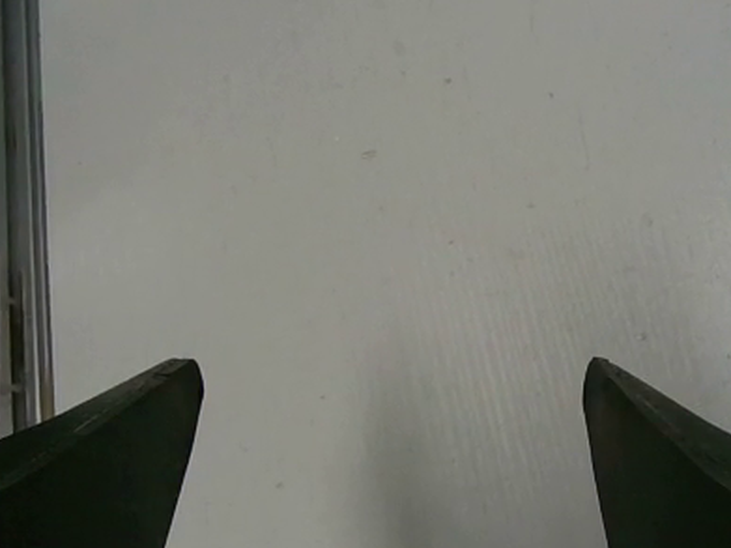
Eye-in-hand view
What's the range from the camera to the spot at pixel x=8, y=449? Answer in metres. Somewhere near 0.098 metres.
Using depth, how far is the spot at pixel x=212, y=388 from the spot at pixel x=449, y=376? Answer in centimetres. About 11.7 centimetres apart.
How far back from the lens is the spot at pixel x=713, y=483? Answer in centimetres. 8.3 centimetres.
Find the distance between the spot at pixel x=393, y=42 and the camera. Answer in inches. Estimated at 12.7 inches.
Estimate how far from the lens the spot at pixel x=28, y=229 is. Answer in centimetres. About 42.6 centimetres.
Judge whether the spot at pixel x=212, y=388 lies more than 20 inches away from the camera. Nope.
